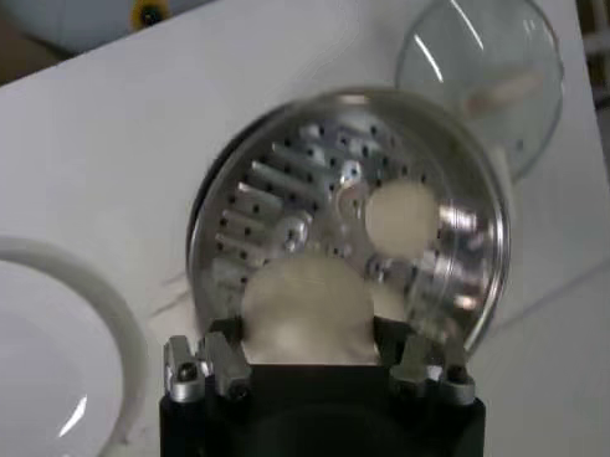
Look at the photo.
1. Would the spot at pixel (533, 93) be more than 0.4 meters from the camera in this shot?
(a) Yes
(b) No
(a) Yes
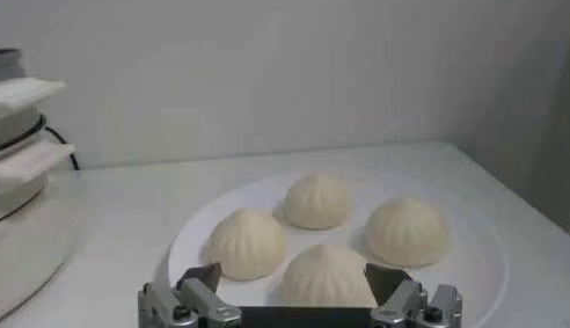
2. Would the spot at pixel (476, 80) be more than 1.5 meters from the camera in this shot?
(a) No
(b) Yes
(a) No
